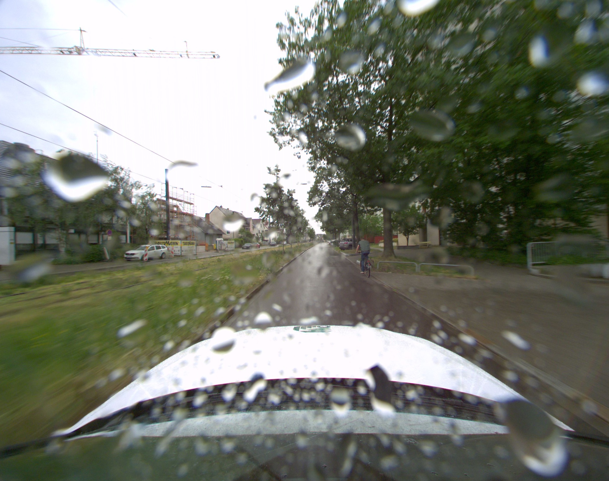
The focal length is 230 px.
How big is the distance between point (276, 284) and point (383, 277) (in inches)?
174

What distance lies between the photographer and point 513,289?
21.2 feet

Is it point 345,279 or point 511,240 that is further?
point 511,240

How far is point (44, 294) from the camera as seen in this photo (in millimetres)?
7427

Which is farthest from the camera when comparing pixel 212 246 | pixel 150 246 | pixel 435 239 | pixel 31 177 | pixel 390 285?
pixel 212 246

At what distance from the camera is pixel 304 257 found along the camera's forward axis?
20485 mm

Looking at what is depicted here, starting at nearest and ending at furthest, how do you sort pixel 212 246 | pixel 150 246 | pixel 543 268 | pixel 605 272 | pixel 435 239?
1. pixel 543 268
2. pixel 605 272
3. pixel 150 246
4. pixel 435 239
5. pixel 212 246

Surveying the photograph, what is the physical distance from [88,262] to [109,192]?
6.29 m

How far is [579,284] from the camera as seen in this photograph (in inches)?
272

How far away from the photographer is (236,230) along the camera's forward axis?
221ft

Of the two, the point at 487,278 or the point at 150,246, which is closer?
the point at 487,278

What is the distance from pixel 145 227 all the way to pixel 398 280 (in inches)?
1201

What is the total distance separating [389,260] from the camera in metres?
12.5

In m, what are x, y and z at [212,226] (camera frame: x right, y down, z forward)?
(-23.88, -3.22, 56.53)

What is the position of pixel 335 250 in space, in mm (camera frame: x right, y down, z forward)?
(3868, 1577, 33408)

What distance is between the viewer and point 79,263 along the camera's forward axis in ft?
62.9

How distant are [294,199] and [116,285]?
12.9 metres

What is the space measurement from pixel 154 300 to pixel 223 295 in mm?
1329

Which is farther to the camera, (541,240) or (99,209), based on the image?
(99,209)

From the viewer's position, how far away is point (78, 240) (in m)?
23.9

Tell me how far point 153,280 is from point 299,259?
9909 millimetres

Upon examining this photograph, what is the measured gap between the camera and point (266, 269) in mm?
9747

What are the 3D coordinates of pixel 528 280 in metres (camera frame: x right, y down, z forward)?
(7.37, 1.36, 7.63)
